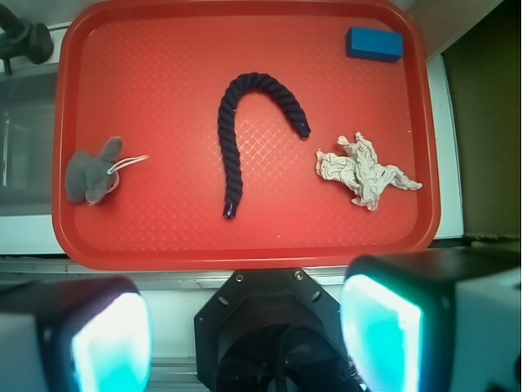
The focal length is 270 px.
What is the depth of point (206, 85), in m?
0.298
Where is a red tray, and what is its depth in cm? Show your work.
Position in the image: (244, 244)
Edge pixels: (55, 135), (433, 135)
Span in pixels = 433 - 55 = 378 px
True span ≈ 41.2 cm
Depth = focal length * true span / span in pixels = 270 * 41.2 / 378 = 29.4 cm
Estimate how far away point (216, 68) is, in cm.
30.0
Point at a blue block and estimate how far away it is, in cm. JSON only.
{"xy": [375, 43], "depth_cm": 29.6}
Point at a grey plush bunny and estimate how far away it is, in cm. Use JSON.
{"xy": [94, 171], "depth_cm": 25.6}
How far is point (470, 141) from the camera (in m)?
0.290
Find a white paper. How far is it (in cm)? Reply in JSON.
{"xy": [365, 170], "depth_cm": 27.7}
